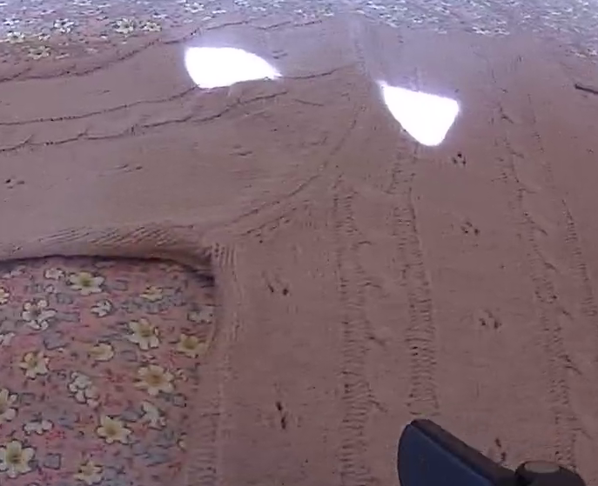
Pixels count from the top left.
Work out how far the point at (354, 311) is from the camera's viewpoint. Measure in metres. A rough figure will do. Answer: 0.23 metres
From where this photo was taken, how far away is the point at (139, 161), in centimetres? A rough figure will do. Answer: 27 centimetres
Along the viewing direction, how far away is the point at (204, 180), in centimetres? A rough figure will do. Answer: 27 centimetres
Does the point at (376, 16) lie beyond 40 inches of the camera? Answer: No
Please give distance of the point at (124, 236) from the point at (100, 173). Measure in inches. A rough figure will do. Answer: 2 inches
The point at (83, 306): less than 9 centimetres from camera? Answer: No
